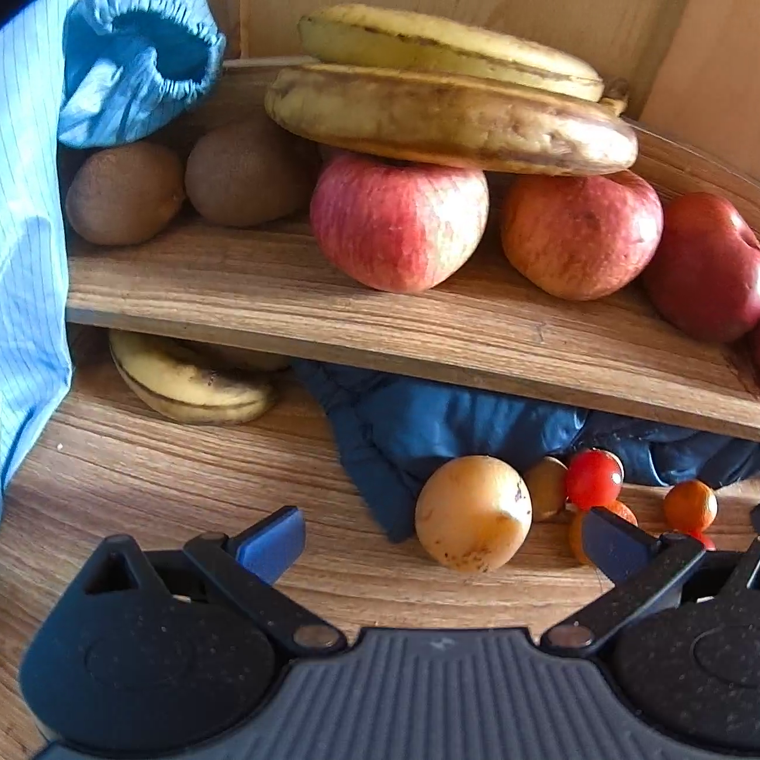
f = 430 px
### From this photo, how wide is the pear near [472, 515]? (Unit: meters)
0.045 m

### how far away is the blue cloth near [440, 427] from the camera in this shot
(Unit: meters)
0.173 m

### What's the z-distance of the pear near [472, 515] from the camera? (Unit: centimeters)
15.4 cm

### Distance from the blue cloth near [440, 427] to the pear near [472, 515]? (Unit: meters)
0.038 m

